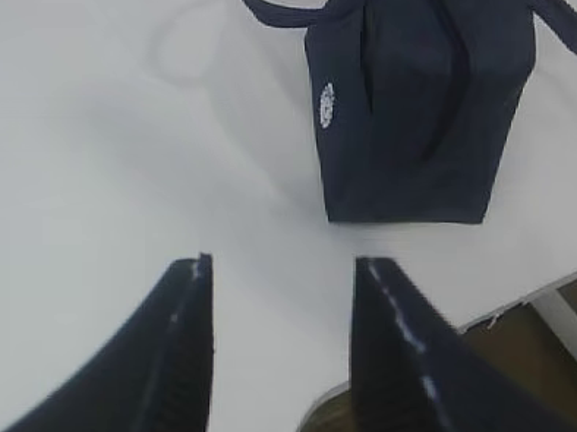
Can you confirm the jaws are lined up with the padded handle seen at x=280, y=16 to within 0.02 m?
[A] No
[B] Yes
A
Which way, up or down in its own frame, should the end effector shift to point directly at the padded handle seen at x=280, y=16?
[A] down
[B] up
A
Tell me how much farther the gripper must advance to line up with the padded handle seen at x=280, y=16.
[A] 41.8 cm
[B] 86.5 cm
A
